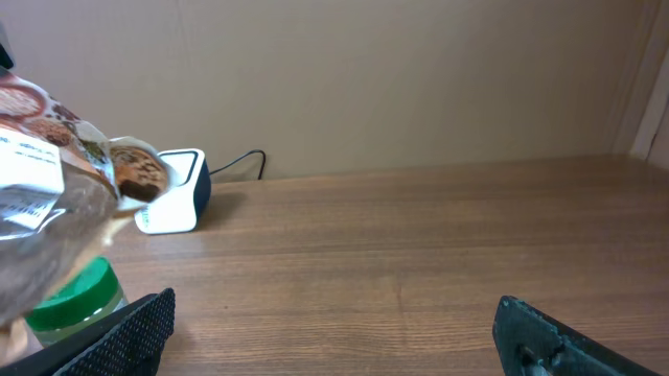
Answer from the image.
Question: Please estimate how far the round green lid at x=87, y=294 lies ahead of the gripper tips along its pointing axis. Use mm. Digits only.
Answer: 131

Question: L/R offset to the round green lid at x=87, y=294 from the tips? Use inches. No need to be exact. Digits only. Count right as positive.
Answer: -8

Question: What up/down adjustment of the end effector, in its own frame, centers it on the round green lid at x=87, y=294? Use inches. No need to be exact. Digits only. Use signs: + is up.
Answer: -5

